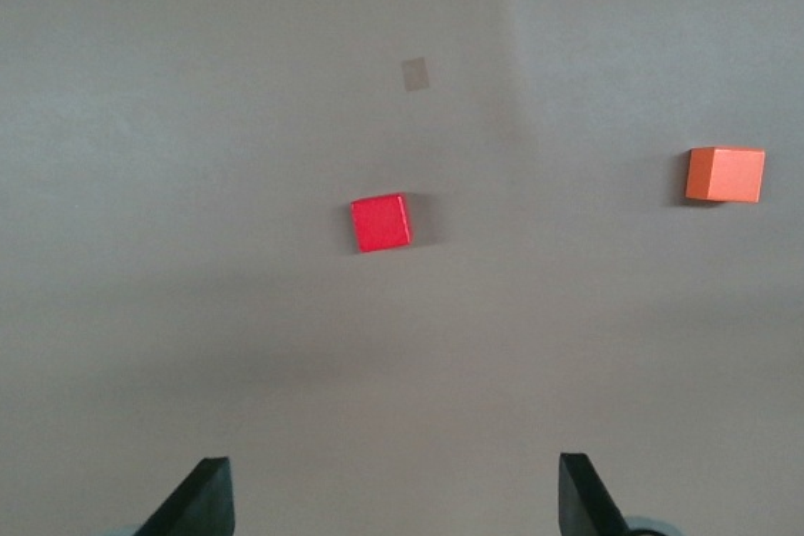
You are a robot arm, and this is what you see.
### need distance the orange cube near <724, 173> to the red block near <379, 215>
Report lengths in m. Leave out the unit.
0.323

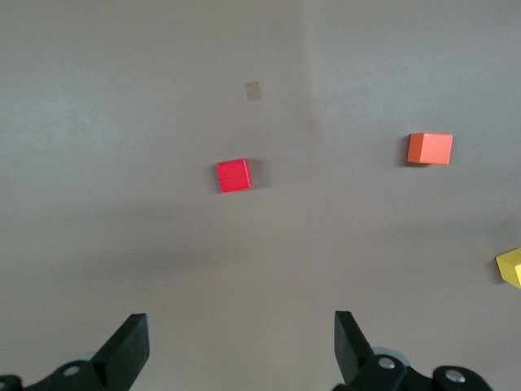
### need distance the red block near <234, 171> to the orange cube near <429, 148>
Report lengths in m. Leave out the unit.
0.321

